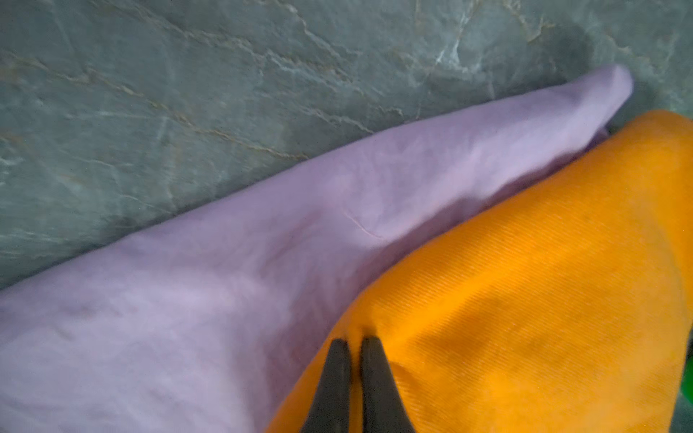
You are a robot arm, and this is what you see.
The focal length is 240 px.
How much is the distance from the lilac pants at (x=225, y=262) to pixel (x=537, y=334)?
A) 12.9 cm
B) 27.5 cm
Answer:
A
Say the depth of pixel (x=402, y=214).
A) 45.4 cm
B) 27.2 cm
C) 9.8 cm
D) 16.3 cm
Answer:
C
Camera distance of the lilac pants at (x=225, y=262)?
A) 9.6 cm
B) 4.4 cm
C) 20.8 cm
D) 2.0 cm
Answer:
A
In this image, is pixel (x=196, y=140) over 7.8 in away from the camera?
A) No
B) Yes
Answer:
A
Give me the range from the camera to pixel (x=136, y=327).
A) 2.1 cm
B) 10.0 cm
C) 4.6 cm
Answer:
B
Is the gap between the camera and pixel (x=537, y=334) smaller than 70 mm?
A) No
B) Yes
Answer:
A
